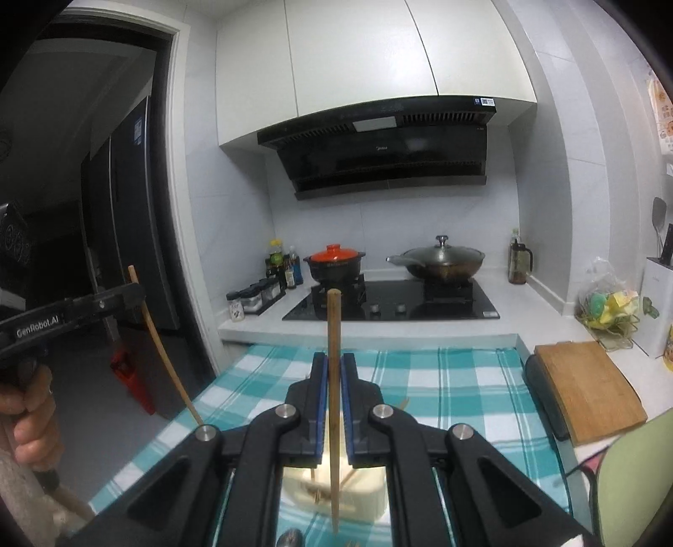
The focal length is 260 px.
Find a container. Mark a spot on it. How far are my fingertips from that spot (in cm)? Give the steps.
Where the fingertips would meet: pixel (334, 362), depth ~ 12.9 cm
Container: pixel (237, 312), depth ~ 94.5 cm
Forward = object depth - fingertip depth = 94.5 - 12.9 = 81.6 cm
Right of the fingertips ~ -36.6 cm
Down from the fingertips ~ 4.5 cm
Straight-line distance = sqrt(forward**2 + right**2 + down**2) = sqrt(81.6**2 + (-36.6)**2 + 4.5**2) = 89.5 cm
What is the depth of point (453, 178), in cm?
100.1
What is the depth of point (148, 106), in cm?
61.5
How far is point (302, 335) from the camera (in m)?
0.804
